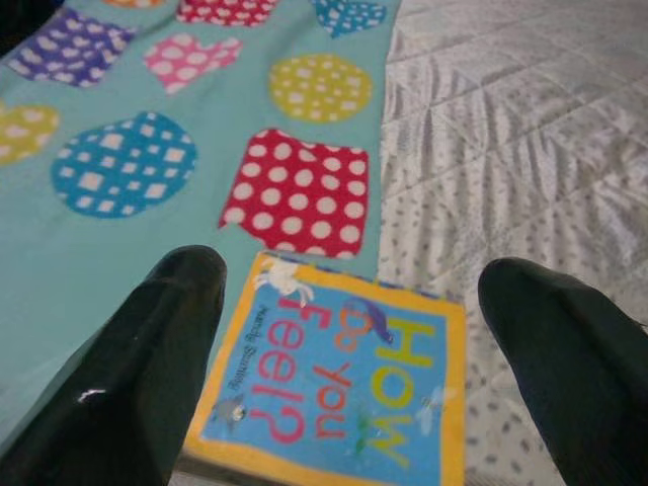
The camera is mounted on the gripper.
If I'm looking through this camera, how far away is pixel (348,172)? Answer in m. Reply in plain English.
Pixel (348,172) is at a depth of 0.450 m.
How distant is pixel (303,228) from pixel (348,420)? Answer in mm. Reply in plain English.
The Euclidean distance from pixel (348,420) to pixel (303,228) measures 183 mm.
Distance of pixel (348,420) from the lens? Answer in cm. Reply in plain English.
The distance between the lens and pixel (348,420) is 29.8 cm.
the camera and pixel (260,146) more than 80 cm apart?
no
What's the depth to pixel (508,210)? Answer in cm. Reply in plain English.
Pixel (508,210) has a depth from the camera of 44.4 cm.
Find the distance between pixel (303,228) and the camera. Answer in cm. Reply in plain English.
The distance between the lens and pixel (303,228) is 40.4 cm.
